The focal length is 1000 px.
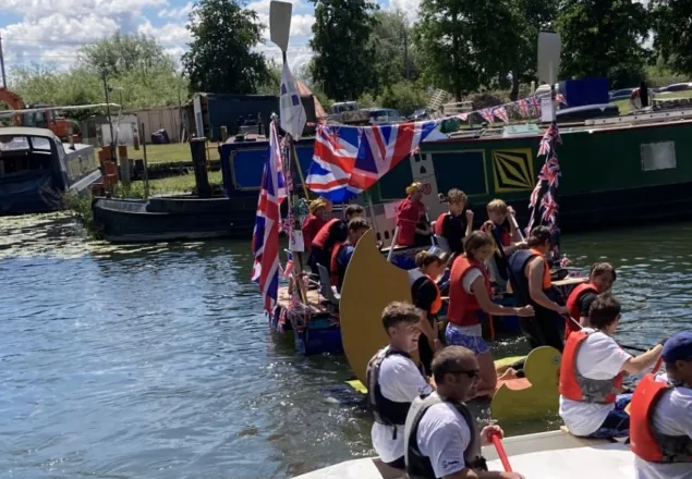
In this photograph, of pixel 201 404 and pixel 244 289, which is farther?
pixel 244 289

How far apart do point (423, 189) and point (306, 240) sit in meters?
1.99

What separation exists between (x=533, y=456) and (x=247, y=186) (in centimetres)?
1748

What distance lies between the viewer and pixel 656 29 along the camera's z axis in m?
45.0

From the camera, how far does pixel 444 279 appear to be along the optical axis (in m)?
13.0

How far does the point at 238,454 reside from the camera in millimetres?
10004

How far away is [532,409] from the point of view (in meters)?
10.0

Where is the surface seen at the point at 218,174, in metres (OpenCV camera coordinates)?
(-4.35, -2.22, 34.22)

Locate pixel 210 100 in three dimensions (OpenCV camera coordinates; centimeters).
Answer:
(-614, -633, 4555)

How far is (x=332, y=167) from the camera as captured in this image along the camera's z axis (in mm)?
14948

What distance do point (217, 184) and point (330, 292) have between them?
17742 millimetres

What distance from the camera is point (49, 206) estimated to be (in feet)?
110

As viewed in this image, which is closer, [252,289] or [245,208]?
[252,289]

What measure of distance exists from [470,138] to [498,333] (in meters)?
9.67

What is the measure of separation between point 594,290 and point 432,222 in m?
9.12

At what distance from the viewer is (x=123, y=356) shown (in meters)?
14.6

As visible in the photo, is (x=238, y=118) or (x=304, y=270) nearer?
(x=304, y=270)

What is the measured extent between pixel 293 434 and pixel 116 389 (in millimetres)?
3340

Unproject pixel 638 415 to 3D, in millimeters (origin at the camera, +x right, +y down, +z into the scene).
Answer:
(1931, 1164, 6544)

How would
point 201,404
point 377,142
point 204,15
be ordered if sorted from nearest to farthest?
point 201,404
point 377,142
point 204,15

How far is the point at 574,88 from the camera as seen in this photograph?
29.7 m

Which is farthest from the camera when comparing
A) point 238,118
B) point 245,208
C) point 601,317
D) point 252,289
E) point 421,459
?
point 238,118

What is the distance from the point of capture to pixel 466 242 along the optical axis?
10.4 m
